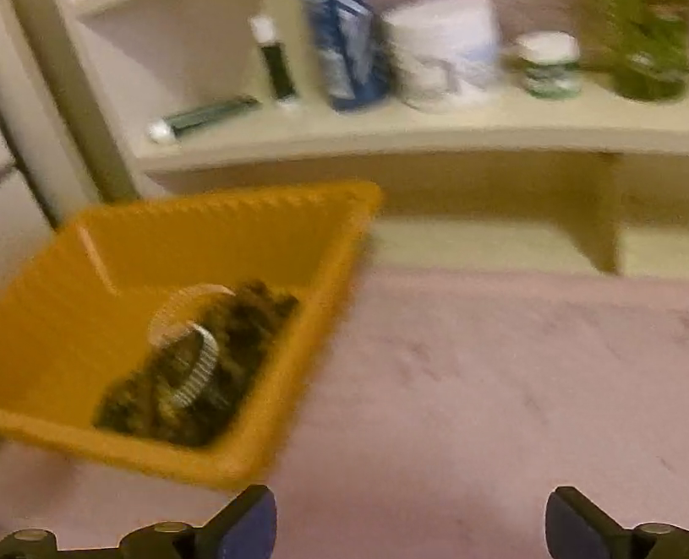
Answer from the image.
Prompt: Order the surface at column 675, row 39 and the white jar at column 447, row 51 by distance to the camera: which is closest?
Response: The surface at column 675, row 39

Prompt: i need the depth for the small jar at column 549, row 67
Response: 33.5 centimetres

Prompt: Work out how far the cream shelf at column 498, row 127 is from the camera's viewpoint.
Response: 33.2 centimetres

Prompt: i need the depth for the orange plastic tray at column 58, row 304
Response: 45.2 centimetres

Prompt: If I'm looking through this camera, how far away is the surface at column 24, row 313?
Response: 42.5 centimetres

Prompt: how far away is the blue spray bottle at column 337, row 8 from the camera in this shot
Response: 35.8 centimetres

Prompt: Let me check the distance from the cream shelf at column 498, row 127 to the surface at column 24, row 313.
Response: 35.0 centimetres

Prompt: From the viewpoint of this shot, is the pink cloth at column 667, row 405 under 16 centimetres away?
Response: No

